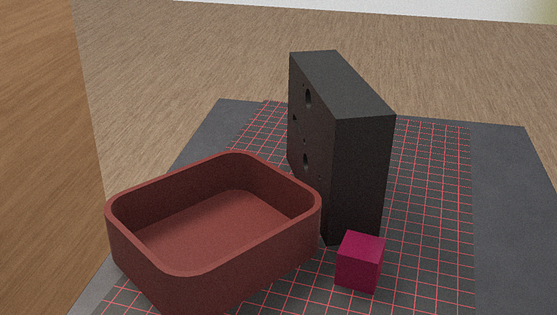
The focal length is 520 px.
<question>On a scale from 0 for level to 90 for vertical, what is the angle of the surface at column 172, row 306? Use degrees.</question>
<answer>90</answer>
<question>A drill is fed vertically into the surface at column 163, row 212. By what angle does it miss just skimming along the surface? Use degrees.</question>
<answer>0</answer>
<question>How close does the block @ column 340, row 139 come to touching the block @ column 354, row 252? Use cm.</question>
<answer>2.5</answer>
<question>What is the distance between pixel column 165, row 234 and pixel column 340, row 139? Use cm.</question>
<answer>23.8</answer>
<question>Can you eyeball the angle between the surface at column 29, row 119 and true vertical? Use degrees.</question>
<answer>0</answer>
